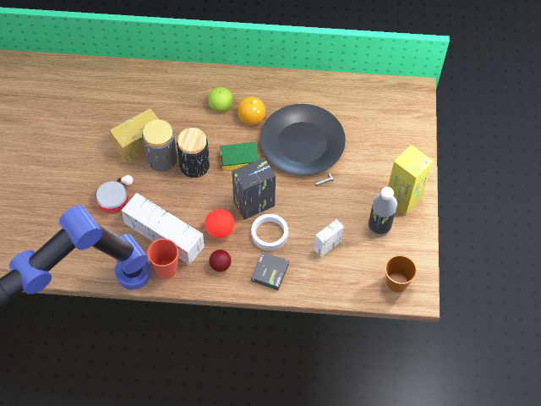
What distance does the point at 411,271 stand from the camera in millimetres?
2382

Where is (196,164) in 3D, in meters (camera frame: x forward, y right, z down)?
(2.501, -0.196, -0.102)

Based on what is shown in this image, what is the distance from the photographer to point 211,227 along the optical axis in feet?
7.952

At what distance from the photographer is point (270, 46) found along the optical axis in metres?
2.672

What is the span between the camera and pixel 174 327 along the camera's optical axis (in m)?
3.146

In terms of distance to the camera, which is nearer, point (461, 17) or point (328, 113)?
point (328, 113)

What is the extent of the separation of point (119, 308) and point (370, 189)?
1073 millimetres

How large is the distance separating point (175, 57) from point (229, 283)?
0.735 m

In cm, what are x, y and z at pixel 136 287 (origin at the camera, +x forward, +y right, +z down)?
(238.3, -33.8, 21.2)

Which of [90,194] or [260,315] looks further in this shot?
[260,315]

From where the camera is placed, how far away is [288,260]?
241.8 cm

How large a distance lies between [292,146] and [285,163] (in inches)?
2.54

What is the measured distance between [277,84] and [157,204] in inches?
20.23

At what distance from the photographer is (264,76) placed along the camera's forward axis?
8.979ft

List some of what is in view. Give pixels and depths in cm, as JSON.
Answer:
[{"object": "box", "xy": [409, 178], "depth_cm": 237.0}, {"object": "jar", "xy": [159, 145], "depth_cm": 246.1}]

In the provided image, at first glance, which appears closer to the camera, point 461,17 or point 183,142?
point 183,142

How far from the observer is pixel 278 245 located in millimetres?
2447

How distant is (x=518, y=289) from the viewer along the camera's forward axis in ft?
10.595
